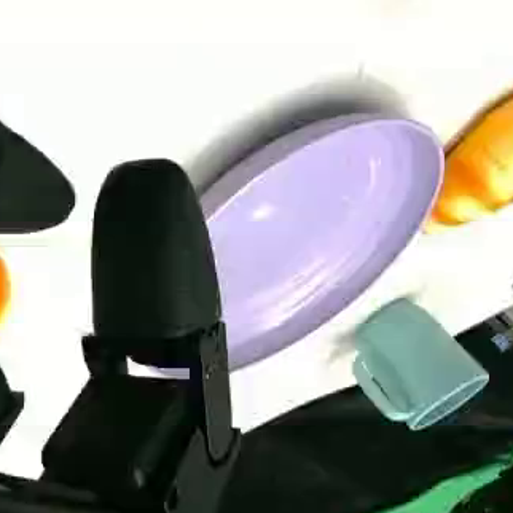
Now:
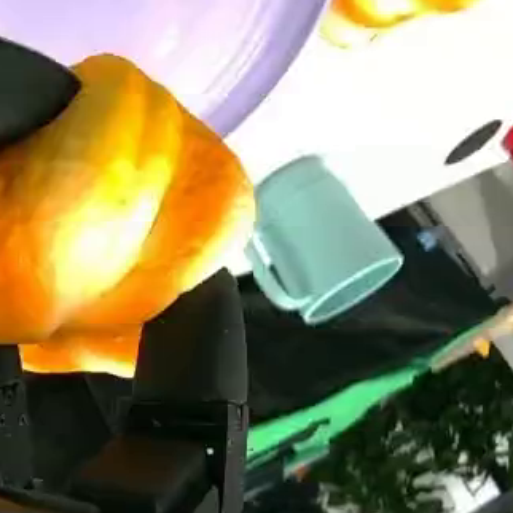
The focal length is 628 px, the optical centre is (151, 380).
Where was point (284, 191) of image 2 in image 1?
[384, 328]
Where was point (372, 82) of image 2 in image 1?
[451, 243]
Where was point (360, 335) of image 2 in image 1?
[446, 435]
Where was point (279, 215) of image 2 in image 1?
[381, 345]
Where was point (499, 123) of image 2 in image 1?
out of view
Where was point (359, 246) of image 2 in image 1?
[451, 369]
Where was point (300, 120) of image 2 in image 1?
[397, 275]
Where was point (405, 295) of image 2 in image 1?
[489, 399]
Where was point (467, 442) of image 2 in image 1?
out of view
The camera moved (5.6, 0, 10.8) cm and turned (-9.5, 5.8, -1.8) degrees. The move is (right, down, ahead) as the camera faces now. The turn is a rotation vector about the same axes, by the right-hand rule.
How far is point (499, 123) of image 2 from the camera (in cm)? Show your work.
Same point in image 1: out of view, so can't triangulate
Depth by eye ≈ 54.4 cm
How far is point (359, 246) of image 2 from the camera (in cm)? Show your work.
Same point in image 1: (451, 369)
Lens distortion: small
Without the rotation = (451, 369) rotated by (9.5, -5.8, 1.8) degrees = (382, 274)
Disparity in y = 274 − 246 = 28 px
Pixels from centre = 274 − 380 = -106 px
Depth = (focal length × move down − pixels from centre × move ahead) ÷ disparity = (628 × 0 − (-106) × 10.8) ÷ 28 = (0 − (-1144.8)) ÷ 28 = 1144.8 ÷ 28 = 40.9 cm
